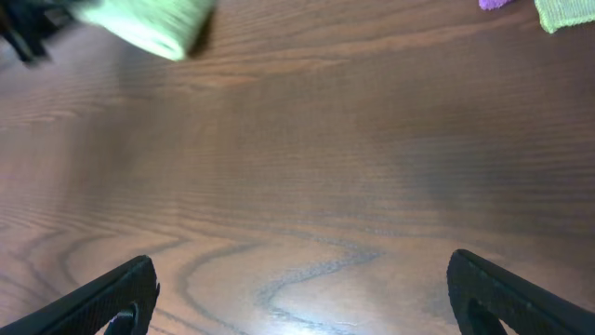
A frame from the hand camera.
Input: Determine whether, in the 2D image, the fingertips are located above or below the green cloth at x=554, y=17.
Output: below
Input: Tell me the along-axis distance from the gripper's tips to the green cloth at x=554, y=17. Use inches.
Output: 7.1 in
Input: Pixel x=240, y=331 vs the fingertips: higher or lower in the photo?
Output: lower
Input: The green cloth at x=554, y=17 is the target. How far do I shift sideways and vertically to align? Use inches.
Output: 7.6 in to the right and 3.1 in up
